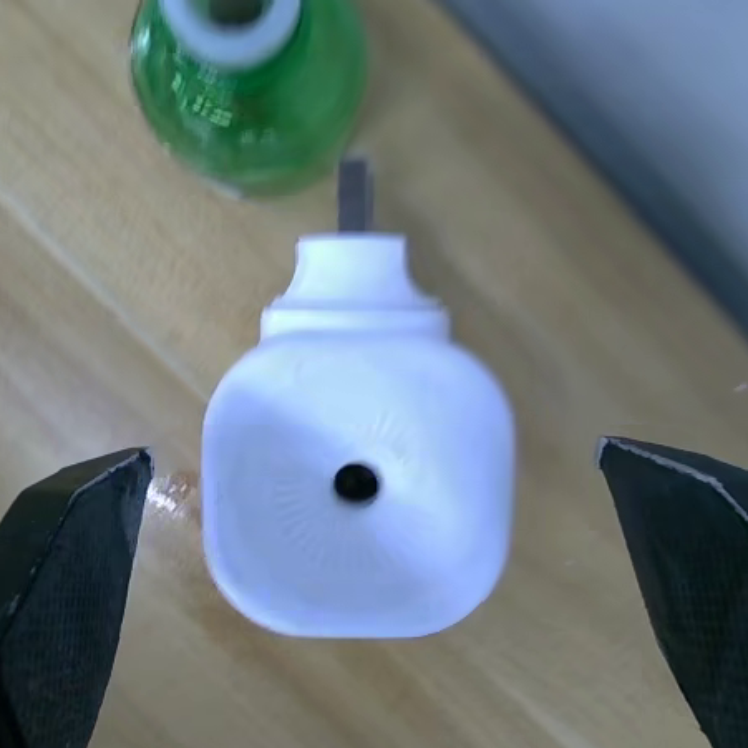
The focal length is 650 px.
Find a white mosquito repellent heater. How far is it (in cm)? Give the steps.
Position in the image: (359, 498)
Edge pixels: (211, 399), (505, 399)
Apparent span = 505 − 211 = 294 px
Real span ≈ 4.7 cm
Distance = focal length × real span / apparent span = 650 × 4.7 / 294 = 10.4 cm
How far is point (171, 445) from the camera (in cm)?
16.0
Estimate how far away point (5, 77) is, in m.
0.149
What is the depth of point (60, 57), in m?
0.149
